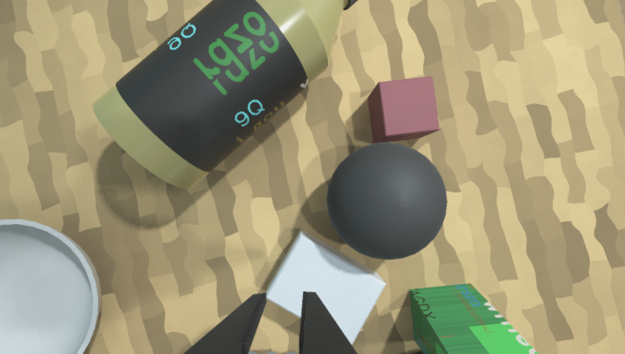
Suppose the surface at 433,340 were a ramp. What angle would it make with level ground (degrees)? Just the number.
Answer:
90
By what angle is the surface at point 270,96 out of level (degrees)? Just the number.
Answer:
62
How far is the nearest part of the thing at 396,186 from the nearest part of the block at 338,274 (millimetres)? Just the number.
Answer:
11
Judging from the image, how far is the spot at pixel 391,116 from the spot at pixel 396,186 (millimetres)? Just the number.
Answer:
53
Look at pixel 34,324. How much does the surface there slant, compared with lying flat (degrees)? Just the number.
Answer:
0
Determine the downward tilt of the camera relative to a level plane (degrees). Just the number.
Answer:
88
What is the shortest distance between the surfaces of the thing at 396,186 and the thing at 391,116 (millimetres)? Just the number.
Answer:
4
